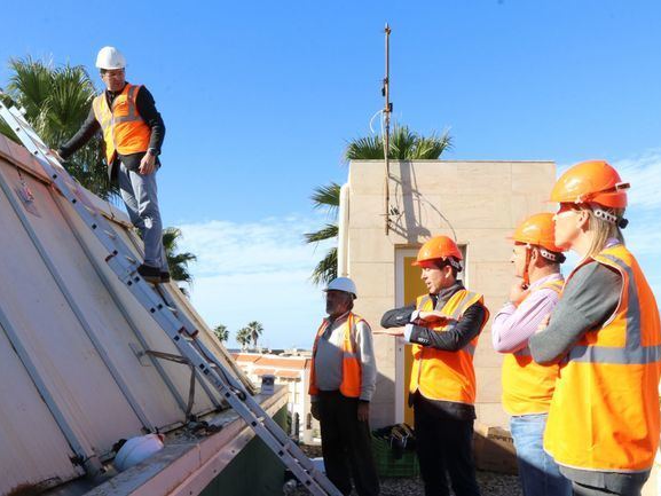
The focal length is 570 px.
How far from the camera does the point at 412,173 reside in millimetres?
8714

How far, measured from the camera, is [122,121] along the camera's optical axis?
4046mm

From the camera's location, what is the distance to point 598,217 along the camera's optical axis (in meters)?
2.22

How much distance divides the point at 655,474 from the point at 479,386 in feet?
13.9

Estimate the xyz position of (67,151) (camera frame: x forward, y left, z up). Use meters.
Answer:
(4.35, 2.02, 0.74)

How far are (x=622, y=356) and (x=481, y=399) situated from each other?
6598 mm

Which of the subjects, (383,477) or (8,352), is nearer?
(8,352)

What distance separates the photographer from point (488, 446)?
7.43 meters

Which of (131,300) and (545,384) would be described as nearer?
(545,384)

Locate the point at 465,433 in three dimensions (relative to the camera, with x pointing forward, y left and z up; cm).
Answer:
(379, -89, -122)

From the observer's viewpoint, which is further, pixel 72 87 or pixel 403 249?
pixel 72 87

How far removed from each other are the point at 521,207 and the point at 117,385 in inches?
277

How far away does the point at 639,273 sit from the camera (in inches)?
82.0

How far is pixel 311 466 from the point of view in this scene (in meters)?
3.61

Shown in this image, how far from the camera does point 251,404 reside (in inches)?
141

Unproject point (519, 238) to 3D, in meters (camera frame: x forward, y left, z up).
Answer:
(3.22, -1.05, 0.05)

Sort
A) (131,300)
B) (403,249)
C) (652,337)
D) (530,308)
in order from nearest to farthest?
(652,337)
(530,308)
(131,300)
(403,249)

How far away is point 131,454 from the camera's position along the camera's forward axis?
2.42 m

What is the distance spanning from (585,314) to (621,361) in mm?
195

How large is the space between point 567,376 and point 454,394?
1826mm

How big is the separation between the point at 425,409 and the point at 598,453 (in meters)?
2.01

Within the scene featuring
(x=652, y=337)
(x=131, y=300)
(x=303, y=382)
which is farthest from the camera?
(x=303, y=382)

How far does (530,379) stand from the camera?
285 centimetres
